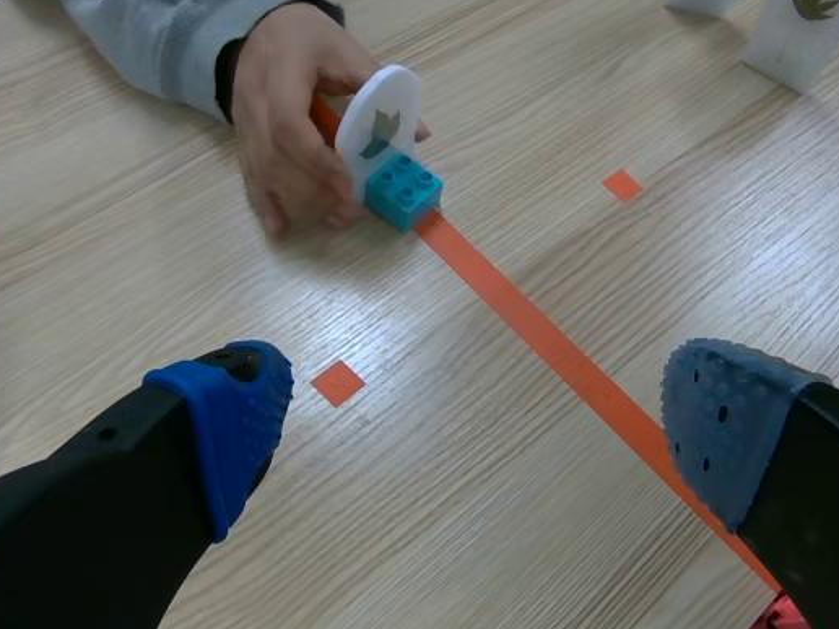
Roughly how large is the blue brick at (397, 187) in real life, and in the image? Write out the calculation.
Physical size ≈ 3.6 cm
Edge pixels: (376, 171), (428, 211)
Size in pixels = √((428 − 376)² + (211 − 171)²) = 66 px
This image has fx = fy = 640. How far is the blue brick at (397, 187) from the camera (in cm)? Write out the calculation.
Depth = focal length × physical size ÷ size in pixels = 640 × 3.6 ÷ 66 = 34.9 cm
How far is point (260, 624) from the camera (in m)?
0.27
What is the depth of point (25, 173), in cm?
37.3
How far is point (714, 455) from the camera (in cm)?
10.8
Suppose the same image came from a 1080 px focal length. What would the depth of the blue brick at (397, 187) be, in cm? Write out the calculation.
Depth = focal length × physical size ÷ size in pixels = 1080 × 3.6 ÷ 66 = 58.9 cm
